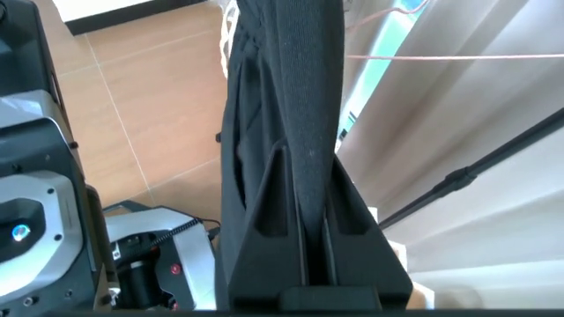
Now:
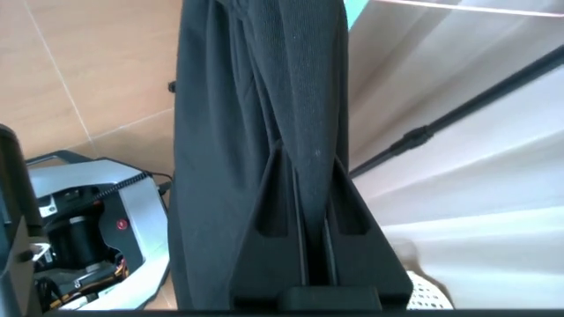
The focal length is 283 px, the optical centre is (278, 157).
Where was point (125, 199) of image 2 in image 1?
[178, 245]
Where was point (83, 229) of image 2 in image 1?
[141, 273]
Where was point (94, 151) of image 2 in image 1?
[152, 199]
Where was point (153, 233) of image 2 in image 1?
[203, 278]
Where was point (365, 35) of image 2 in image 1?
[397, 82]
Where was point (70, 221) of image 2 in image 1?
[131, 266]
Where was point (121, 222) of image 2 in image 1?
[174, 267]
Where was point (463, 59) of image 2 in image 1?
[500, 99]
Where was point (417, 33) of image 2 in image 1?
[449, 77]
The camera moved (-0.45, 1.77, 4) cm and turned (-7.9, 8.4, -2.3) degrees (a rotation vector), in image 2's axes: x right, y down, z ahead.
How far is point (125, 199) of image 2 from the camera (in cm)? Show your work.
Same point in image 1: (178, 245)
Lens distortion: small
Corrected for the turn = (178, 245) rotated by (7.9, -8.4, 2.3) degrees = (130, 203)
Disparity in x = 130 - 125 = 5 px, too small to triangulate
Depth by eye: about 85.1 cm
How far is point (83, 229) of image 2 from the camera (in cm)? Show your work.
Same point in image 1: (141, 273)
Lens distortion: small
Corrected for the turn = (141, 273) rotated by (7.9, -8.4, 2.3) degrees = (89, 231)
Disparity in x = 89 - 83 = 6 px, too small to triangulate
Depth by eye: about 82.7 cm
